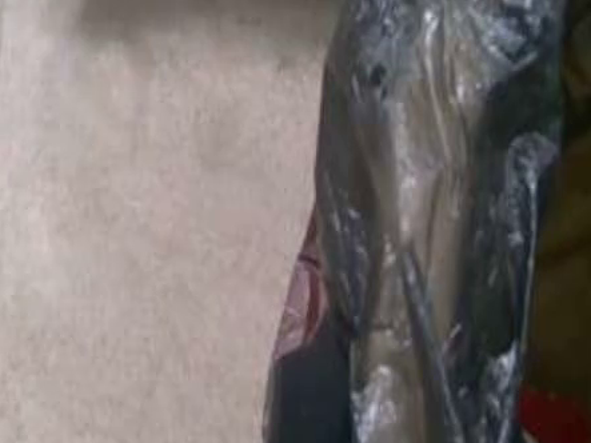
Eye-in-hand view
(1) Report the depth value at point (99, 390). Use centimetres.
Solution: 56.5 cm
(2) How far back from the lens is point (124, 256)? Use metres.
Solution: 0.636 m
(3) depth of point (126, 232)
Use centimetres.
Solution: 64.9 cm
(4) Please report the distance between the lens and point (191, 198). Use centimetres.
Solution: 66.2 cm
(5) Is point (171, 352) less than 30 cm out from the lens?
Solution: No
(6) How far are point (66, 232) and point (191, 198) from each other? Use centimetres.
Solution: 12.8 cm
